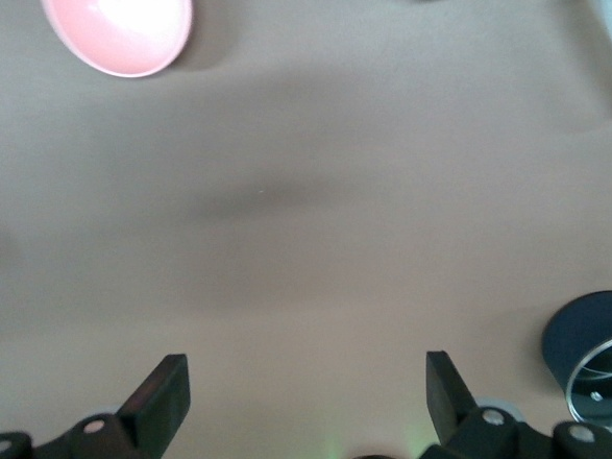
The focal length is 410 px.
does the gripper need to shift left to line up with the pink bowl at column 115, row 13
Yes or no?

Yes

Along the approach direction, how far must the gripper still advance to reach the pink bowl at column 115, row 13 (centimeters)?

27.7 cm

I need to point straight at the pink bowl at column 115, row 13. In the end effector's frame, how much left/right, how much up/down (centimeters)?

Left: 21.4 cm, then up: 23.2 cm

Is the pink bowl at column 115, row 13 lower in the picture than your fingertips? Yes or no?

No

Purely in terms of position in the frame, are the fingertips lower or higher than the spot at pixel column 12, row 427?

Higher

